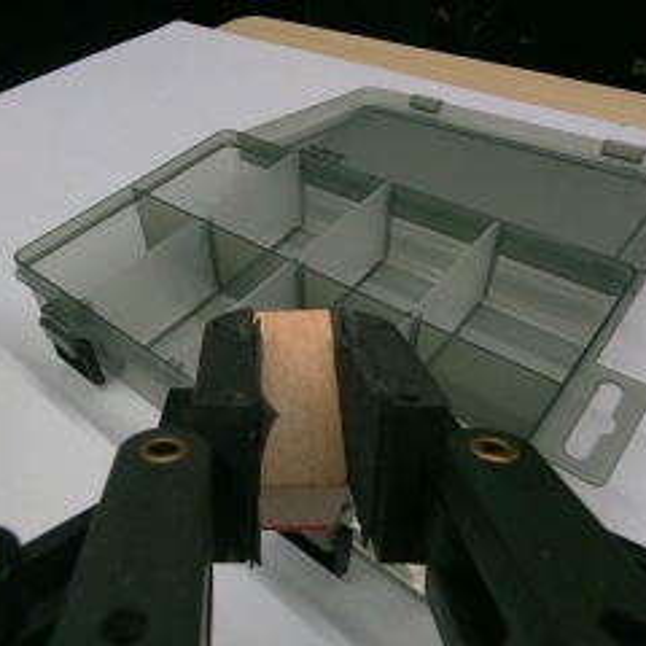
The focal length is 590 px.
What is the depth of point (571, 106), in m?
0.39
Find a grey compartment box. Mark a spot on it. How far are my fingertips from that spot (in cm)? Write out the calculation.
Where the fingertips would meet: pixel (293, 356), depth ≈ 11.2 cm
Grey compartment box: pixel (467, 222), depth ≈ 23.1 cm
Forward = object depth - fingertip depth = 23.1 - 11.2 = 11.9 cm
Right of the fingertips ≈ 7.8 cm
Down from the fingertips ≈ -4.6 cm
Distance = √(forward² + right² + down²) = √(11.9² + 7.8² + (-4.6)²) = 15.0 cm
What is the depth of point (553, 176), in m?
0.30
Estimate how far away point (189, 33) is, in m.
0.53
